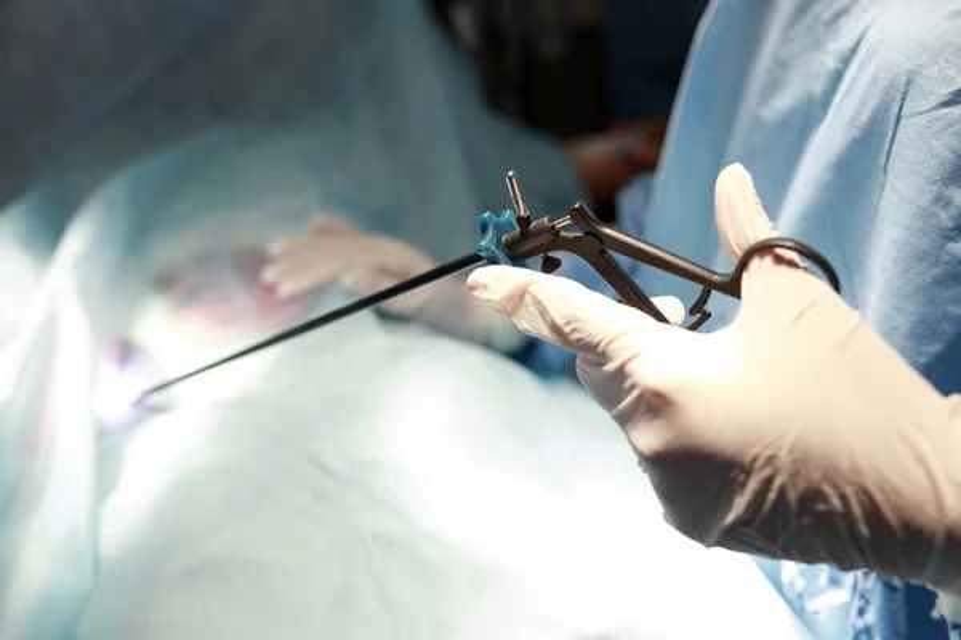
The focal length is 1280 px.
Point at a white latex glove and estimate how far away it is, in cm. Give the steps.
Position in the image: (380, 274)
Edges: (274, 242), (524, 338)
Apparent size = √((524 − 274)² + (338 − 242)²) = 268 px
Real size ≈ 19.4 cm
Depth = focal length × real size / apparent size = 1280 × 19.4 / 268 = 92.7 cm
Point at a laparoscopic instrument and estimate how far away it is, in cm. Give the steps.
Position in the image: (545, 244)
Edges: (136, 402), (819, 253)
Apparent size = √((819 − 136)² + (402 − 253)²) = 699 px
Real size ≈ 32.5 cm
Depth = focal length × real size / apparent size = 1280 × 32.5 / 699 = 59.5 cm
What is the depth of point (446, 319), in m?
0.922
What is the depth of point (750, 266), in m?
0.569
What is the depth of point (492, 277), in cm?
60.5
